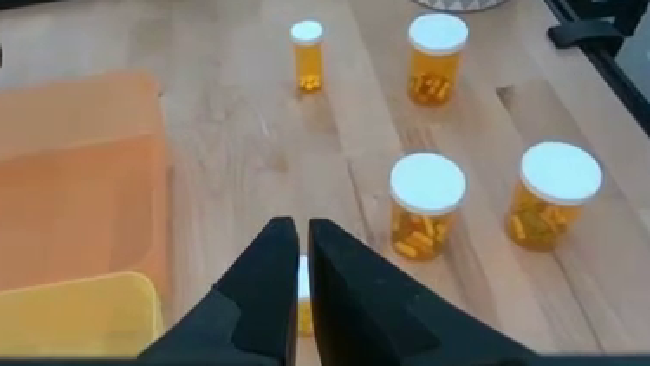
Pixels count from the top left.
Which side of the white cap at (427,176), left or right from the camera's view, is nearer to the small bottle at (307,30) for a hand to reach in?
Left

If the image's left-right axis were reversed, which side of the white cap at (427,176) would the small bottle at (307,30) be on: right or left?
Right

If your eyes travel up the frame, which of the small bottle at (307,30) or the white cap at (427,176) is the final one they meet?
The small bottle

